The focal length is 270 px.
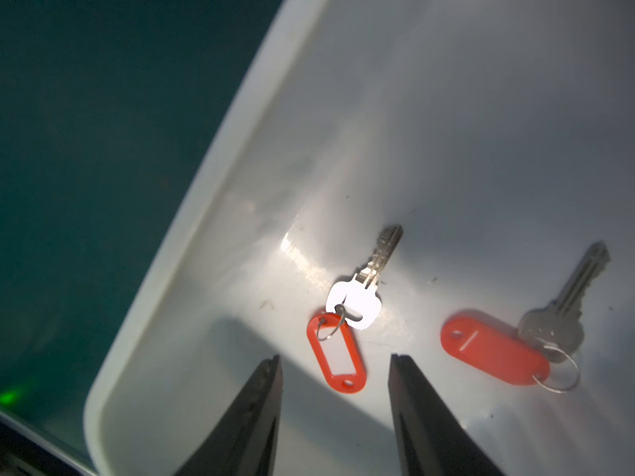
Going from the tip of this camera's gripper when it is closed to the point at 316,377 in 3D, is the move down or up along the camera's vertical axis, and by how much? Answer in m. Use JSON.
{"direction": "down", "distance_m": 0.021}

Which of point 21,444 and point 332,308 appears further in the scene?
point 21,444

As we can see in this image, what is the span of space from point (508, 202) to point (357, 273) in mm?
66

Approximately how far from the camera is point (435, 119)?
95 mm

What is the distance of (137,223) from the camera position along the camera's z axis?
5.66 inches

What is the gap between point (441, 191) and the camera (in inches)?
4.08

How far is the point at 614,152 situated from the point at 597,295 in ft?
0.17

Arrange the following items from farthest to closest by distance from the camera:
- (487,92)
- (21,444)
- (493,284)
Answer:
(21,444)
(493,284)
(487,92)

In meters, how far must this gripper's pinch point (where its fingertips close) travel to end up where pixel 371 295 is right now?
0.04

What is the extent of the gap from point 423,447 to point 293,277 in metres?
0.08

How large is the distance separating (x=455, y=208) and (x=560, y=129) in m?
0.04

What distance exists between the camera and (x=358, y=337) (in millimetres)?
134

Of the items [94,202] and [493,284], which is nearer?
[493,284]

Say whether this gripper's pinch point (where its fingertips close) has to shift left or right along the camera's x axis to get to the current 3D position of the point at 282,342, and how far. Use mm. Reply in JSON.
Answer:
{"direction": "left", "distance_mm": 28}

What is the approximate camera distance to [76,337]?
0.18 meters

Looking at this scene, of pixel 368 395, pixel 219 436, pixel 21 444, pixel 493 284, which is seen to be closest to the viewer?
pixel 219 436

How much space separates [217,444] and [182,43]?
0.432 ft

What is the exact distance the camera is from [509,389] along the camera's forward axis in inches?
4.88

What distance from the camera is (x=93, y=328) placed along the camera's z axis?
17.8 centimetres

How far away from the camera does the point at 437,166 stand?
10.1cm

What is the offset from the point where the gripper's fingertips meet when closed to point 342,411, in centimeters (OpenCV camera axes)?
(0.4, 3.9, 4.9)

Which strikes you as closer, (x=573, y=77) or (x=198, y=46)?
(x=573, y=77)

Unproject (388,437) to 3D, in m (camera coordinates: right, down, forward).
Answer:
(0.039, 0.101, 0.147)

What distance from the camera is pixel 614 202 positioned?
0.09m

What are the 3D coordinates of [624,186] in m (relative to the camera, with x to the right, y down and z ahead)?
(0.110, -0.017, 0.089)

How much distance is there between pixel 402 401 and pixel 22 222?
0.22 metres

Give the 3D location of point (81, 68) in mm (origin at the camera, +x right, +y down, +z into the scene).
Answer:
(-106, -71, 123)
